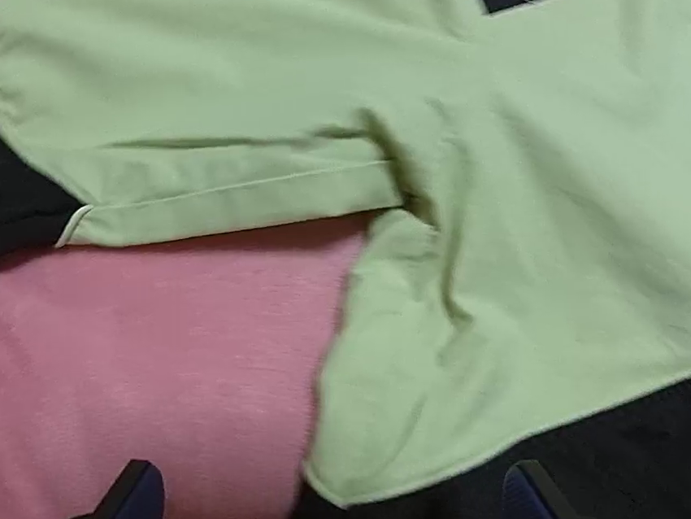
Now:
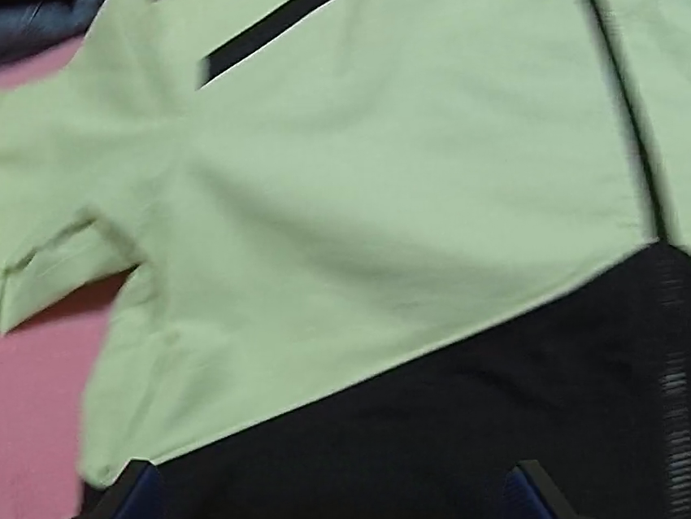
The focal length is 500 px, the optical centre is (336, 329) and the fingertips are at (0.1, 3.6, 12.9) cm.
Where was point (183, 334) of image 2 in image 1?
[476, 315]
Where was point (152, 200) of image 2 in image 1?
[451, 131]
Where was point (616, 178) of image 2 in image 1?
out of view
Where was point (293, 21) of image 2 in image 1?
out of view
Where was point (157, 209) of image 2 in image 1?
[458, 144]
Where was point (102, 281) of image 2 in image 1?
[343, 213]
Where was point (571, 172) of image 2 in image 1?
out of view
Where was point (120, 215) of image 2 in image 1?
[412, 137]
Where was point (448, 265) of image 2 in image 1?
out of view
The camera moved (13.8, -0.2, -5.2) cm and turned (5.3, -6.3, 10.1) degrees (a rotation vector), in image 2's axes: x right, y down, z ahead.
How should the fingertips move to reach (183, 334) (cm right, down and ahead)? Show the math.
Match in image 1: (476, 315)
Lens distortion: small
Without the rotation = (476, 315) rotated by (-5.3, 6.3, -10.1) degrees = (536, 331)
Parallax in x = 536 - 183 = 353 px
Pixels from centre = 536 - 336 = 200 px
Depth = (focal length * move right - pixels from centre * move ahead) / parallax = (500 * 13.8 - 200 * (-5.2)) / 353 = (6900 - (-1040)) / 353 = 7940 / 353 = 22.5 cm
Right of the camera: about -7.1 cm
Down from the camera: about 0.2 cm
Offset = (right, down, depth) - fingertips = (-7.1, 0.2, 22.5) - (0.1, 3.6, 12.9) = (-7.2, -3.4, 9.6) cm
Would closing now pinch that exact spot? no
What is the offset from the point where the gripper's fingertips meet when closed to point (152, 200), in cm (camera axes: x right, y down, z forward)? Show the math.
Match in image 1: (451, 131)
Lens distortion: large, but it has little effect on this depth
Without the rotation = (451, 131) rotated by (-5.3, 6.3, -10.1) degrees = (473, 156)
Parallax in x = 473 - 152 = 321 px
Pixels from centre = 473 - 336 = 137 px
Depth = (focal length * move right - pixels from centre * move ahead) / parallax = (500 * 13.8 - 137 * (-5.2)) / 321 = (6900 - (-712.4)) / 321 = 7612.4 / 321 = 23.7 cm
Right of the camera: about -9.4 cm
Down from the camera: about -6.6 cm
Offset = (right, down, depth) - fingertips = (-9.4, -6.6, 23.7) - (0.1, 3.6, 12.9) = (-9.5, -10.2, 10.8) cm
Would closing now pinch that exact spot? no
